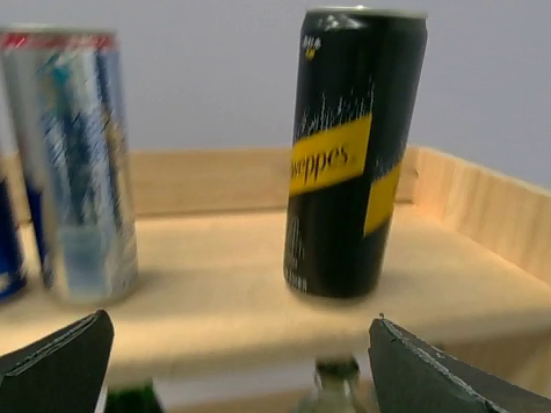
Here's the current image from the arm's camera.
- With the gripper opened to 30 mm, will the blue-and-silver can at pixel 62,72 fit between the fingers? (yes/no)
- no
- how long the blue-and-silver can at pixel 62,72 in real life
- 133 mm
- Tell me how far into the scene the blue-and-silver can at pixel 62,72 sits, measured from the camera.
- 194 mm
